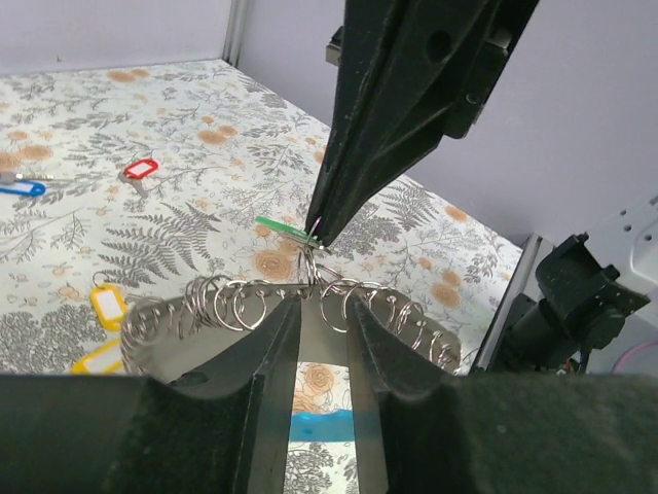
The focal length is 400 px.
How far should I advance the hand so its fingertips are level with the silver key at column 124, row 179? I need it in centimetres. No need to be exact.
28 centimetres.
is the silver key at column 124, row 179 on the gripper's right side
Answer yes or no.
No.
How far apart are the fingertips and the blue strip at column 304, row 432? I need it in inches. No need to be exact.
8 inches.
